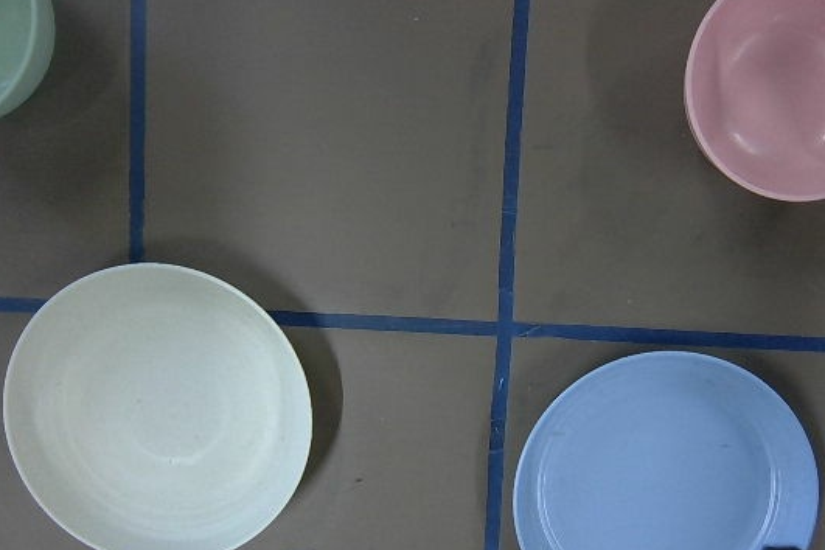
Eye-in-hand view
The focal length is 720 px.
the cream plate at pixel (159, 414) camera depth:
48.3 cm
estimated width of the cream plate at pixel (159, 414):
19.9 cm
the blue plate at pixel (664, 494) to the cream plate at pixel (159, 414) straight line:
34.4 cm
